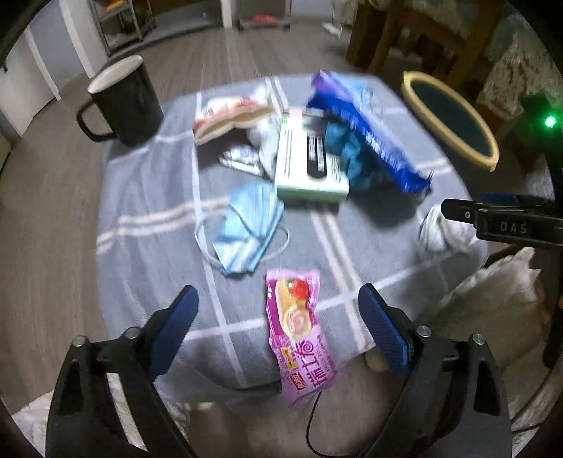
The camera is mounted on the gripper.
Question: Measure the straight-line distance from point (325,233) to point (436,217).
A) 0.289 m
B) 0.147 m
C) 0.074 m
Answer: B

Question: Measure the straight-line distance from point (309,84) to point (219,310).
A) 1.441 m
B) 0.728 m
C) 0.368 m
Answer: C

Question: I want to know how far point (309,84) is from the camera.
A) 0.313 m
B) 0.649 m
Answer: A

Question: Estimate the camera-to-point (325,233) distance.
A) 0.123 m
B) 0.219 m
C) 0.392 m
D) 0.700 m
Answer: B

